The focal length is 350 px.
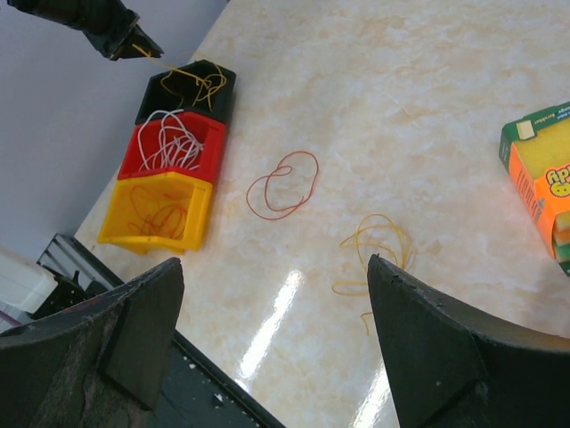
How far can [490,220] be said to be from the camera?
0.410 metres

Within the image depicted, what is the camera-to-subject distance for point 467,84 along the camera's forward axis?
490 millimetres

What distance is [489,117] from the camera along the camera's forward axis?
458 millimetres

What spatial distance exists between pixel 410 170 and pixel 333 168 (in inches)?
4.45

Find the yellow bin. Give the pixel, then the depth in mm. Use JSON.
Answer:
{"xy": [196, 214], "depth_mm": 568}

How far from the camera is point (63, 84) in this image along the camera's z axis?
69.2 cm

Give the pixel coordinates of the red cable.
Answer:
(283, 185)

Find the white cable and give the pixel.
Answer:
(169, 134)

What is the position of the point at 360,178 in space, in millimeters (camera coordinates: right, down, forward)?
(109, -55, 507)

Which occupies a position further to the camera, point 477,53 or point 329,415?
point 477,53

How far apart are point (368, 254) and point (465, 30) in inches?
14.83

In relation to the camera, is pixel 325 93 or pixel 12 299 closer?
pixel 12 299

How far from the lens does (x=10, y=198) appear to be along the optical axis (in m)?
0.693

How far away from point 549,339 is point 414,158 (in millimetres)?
445

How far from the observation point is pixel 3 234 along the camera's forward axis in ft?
2.320

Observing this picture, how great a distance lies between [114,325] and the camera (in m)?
0.085

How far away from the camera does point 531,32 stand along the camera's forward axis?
477 millimetres

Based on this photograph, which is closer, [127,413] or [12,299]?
[127,413]

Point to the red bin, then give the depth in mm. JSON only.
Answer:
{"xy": [216, 143], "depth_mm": 621}

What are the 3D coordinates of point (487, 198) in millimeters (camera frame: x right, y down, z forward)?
(246, -23, 421)

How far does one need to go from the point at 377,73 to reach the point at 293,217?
273 millimetres

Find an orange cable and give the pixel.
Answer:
(151,214)
